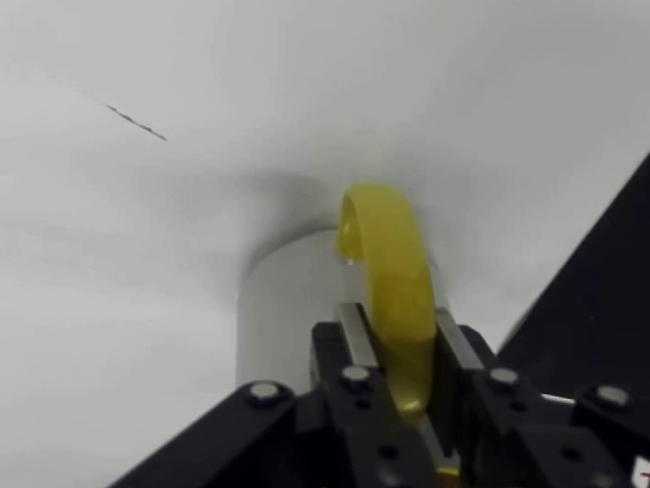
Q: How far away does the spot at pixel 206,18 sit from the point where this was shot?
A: About 180 mm.
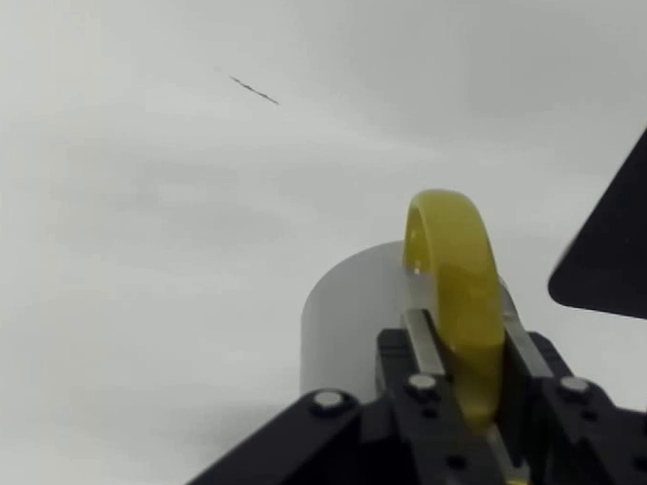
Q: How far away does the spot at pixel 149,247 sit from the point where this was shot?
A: About 320 mm.
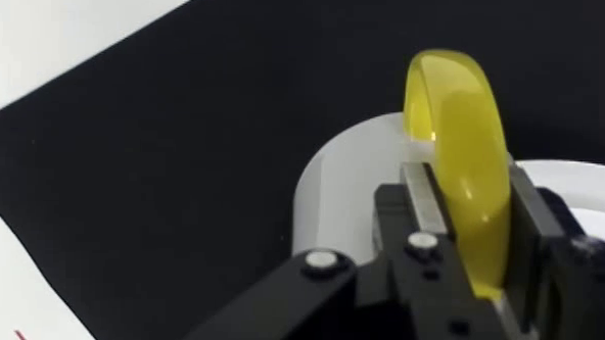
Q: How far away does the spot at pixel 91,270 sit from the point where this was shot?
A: About 404 mm.
